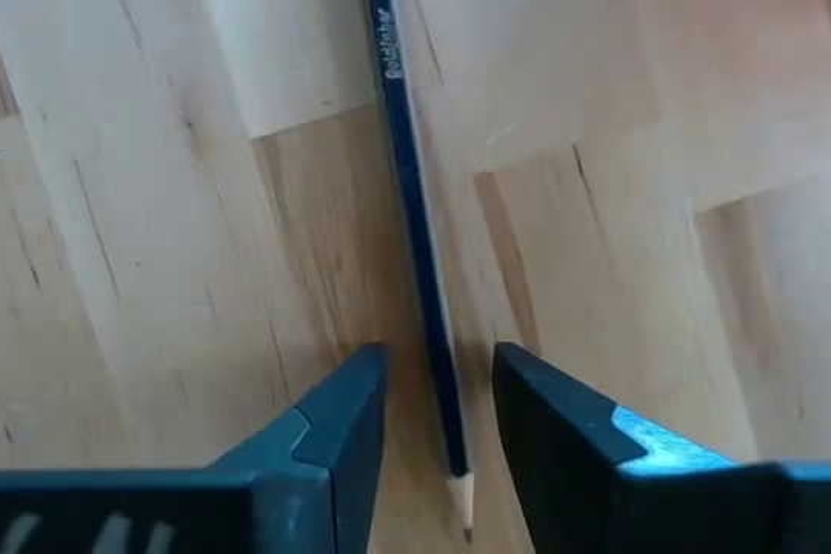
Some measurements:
| the dark blue pencil located at <413, 231> left/right from fingers | left 7 mm |
| approach-axis distance from fingertips to the dark blue pencil located at <413, 231> | 8 mm |
